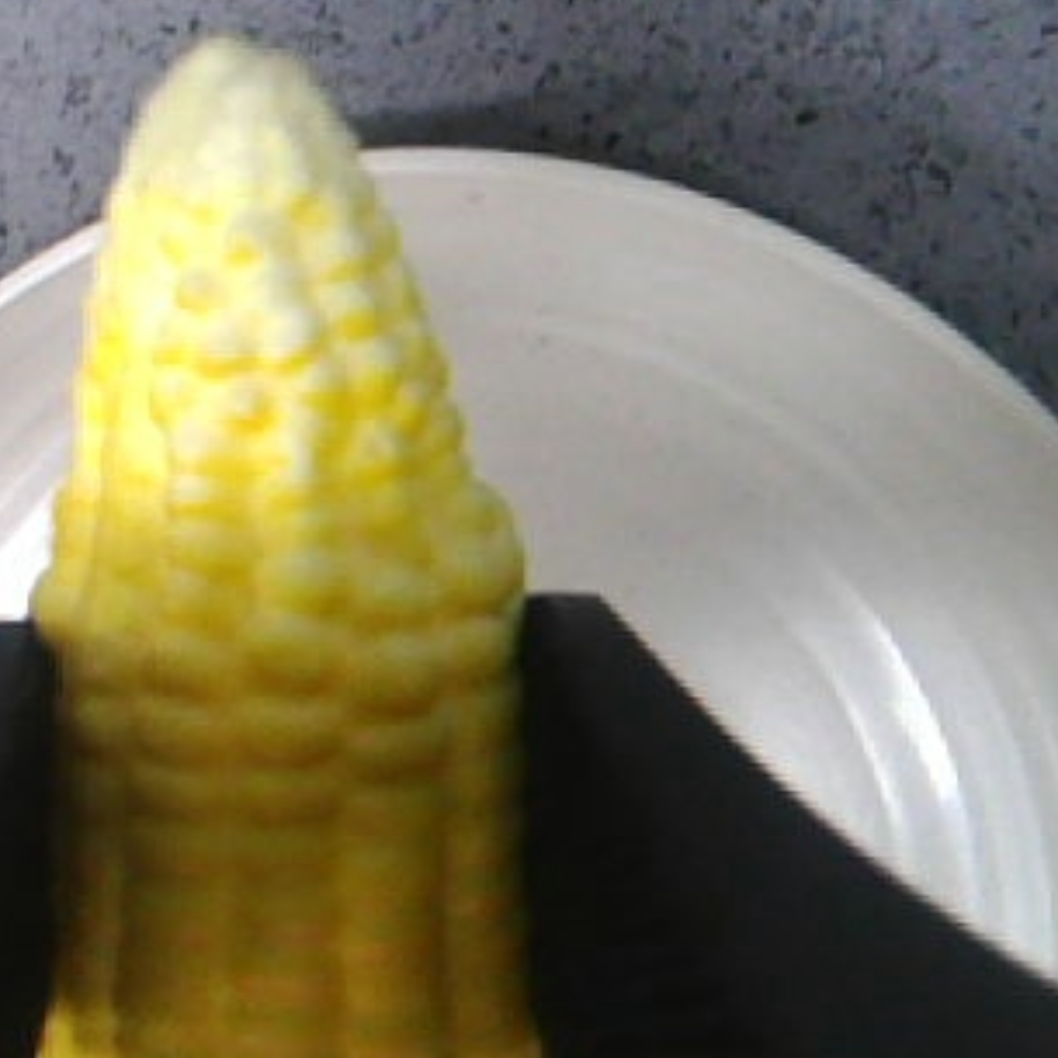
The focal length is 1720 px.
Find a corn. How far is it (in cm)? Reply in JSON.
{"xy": [275, 598], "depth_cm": 10.3}
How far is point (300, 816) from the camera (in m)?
0.103
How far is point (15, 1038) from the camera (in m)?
0.100
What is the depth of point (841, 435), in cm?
20.8
